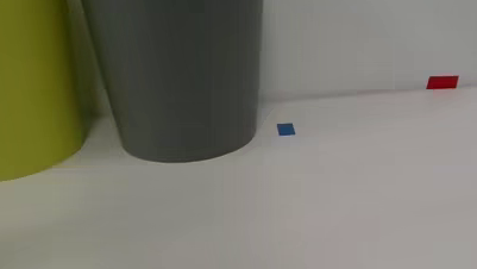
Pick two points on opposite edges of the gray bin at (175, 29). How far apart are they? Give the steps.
Real size ≈ 16.5 cm
Edge pixels: (93, 38), (259, 35)
Size in pixels = √((259 - 93)² + (38 - 35)²) = 166 px
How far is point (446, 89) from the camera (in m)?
0.66
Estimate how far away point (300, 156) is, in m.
0.48
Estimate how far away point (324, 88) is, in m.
0.65
